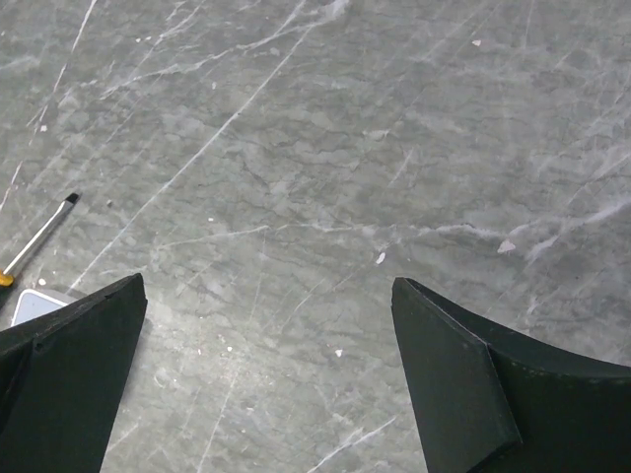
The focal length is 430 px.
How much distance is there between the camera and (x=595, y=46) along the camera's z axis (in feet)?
0.876

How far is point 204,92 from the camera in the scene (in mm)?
335

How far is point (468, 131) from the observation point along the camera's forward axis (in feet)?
0.917

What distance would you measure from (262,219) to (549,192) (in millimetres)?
184

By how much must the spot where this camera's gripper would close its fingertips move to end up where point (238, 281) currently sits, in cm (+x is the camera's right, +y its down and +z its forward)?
(-4.0, 1.5, 16.0)

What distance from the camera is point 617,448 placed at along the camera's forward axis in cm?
5.6

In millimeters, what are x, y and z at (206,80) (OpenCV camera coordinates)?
(-88, -125, 336)

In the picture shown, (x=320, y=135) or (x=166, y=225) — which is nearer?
(x=320, y=135)

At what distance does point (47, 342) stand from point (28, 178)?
366 mm

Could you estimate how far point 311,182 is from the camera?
303mm

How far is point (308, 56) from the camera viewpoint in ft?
1.034

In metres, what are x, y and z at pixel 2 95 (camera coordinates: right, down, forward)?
(-0.310, -0.140, 0.397)

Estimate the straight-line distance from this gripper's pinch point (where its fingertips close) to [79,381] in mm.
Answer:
67

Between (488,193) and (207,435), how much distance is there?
25.1cm

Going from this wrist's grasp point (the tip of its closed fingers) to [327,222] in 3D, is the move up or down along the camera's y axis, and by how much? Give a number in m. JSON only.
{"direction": "up", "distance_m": 0.028}

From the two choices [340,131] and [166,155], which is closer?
[340,131]

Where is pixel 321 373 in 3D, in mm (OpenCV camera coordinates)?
(4, 91, 284)

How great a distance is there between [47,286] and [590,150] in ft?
1.363

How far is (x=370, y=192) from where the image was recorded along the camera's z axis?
11.46 inches

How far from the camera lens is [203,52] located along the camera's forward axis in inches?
13.40

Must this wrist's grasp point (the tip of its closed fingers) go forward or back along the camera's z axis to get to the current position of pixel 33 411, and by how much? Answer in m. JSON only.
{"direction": "back", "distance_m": 0.069}

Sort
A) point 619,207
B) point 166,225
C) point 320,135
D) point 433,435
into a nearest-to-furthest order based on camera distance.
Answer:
point 433,435
point 619,207
point 320,135
point 166,225

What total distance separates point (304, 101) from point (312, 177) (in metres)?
0.058

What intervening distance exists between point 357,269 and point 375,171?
0.219 feet

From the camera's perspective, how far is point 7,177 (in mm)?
383

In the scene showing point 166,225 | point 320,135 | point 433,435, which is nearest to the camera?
point 433,435

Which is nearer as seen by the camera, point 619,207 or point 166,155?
point 619,207
